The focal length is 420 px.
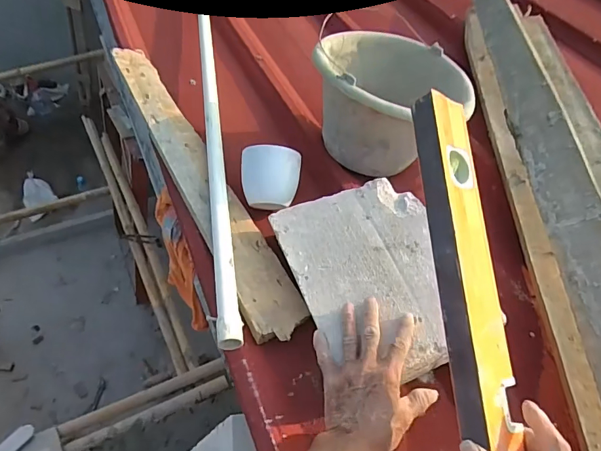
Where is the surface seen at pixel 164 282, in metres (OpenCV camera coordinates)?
(-0.850, 0.355, 2.655)

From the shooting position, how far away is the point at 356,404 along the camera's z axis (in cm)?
41.3

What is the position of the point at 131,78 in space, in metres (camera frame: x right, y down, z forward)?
(-0.340, -0.294, 0.851)

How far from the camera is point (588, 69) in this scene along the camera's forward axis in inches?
41.57

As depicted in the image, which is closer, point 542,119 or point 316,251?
point 316,251

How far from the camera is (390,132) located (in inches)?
25.35

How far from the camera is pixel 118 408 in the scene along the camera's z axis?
2.212 metres

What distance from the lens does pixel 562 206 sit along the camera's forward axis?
1.902ft

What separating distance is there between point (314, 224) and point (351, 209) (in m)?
0.056

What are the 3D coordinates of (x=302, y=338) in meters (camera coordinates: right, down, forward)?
(0.002, 0.148, 0.555)

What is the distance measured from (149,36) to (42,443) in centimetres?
193.8

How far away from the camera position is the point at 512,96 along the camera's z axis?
77.2cm

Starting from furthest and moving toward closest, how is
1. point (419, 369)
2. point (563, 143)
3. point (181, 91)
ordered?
1. point (181, 91)
2. point (563, 143)
3. point (419, 369)

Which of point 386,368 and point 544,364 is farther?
point 544,364

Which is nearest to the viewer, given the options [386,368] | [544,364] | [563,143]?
[386,368]

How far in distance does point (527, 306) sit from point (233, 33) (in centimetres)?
86.9

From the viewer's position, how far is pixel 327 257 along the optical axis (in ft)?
1.829

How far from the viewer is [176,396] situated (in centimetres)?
224.1

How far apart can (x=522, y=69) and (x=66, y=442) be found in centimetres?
240.1

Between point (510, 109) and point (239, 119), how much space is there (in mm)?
503

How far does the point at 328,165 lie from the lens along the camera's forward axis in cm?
73.7

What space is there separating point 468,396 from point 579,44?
1074mm
